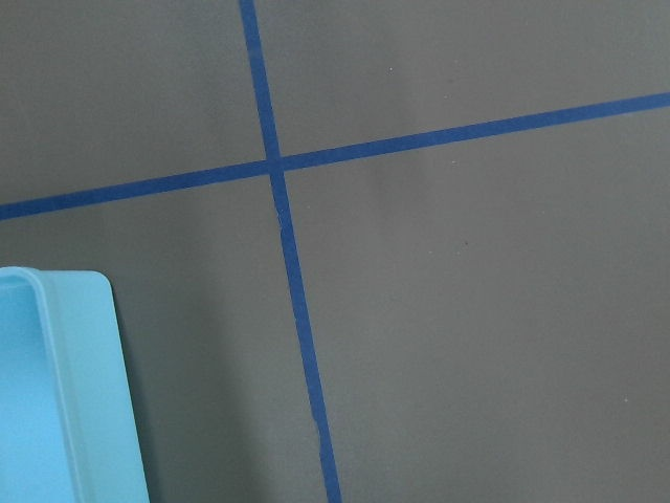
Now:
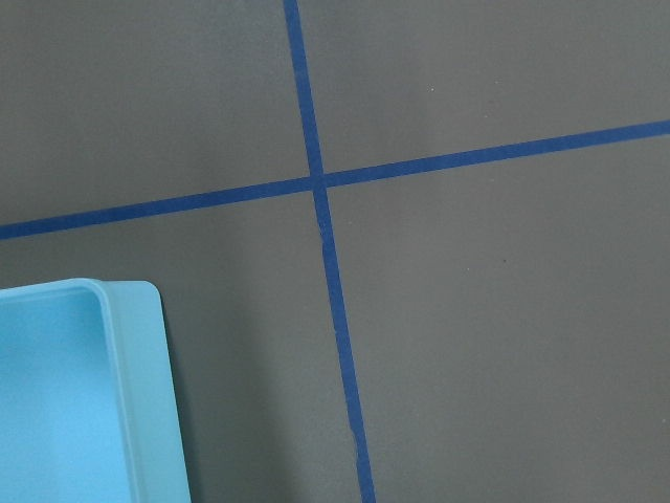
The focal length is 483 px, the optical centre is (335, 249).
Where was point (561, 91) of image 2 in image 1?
[521, 70]
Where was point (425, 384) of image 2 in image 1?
[389, 370]
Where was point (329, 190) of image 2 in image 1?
[286, 173]
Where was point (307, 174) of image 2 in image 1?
[263, 157]
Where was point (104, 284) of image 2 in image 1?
[40, 273]
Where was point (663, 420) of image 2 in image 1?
[626, 400]
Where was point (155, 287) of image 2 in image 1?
[106, 278]
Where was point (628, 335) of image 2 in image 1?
[591, 316]
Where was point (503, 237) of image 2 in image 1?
[464, 219]
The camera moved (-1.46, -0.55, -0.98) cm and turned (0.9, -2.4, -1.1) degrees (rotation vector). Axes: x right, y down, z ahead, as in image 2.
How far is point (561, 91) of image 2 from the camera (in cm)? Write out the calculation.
Same point in image 1: (521, 70)
Lens distortion: small
With the camera's turn undone = (521, 70) rotated by (-0.9, 2.4, 1.1) degrees = (547, 79)
Disparity in x = 547 − 561 = -14 px
Pixels from centre = 547 − 335 = 212 px
Depth = (focal length × move right − pixels from centre × move ahead) ÷ disparity = (483 × (-1.46) − 212 × (-0.98)) ÷ (-14) = (-705.18 − (-207.76)) ÷ (-14) = -497.42 ÷ (-14) = 35.5 cm
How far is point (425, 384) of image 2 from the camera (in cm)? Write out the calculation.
Same point in image 1: (389, 370)
Lens distortion: small
With the camera's turn undone = (389, 370) rotated by (-0.9, 2.4, 1.1) degrees = (407, 380)
Disparity in x = 407 − 425 = -18 px
Pixels from centre = 407 − 335 = 72 px
Depth = (focal length × move right − pixels from centre × move ahead) ÷ disparity = (483 × (-1.46) − 72 × (-0.98)) ÷ (-18) = (-705.18 − (-70.56)) ÷ (-18) = -634.62 ÷ (-18) = 35.3 cm
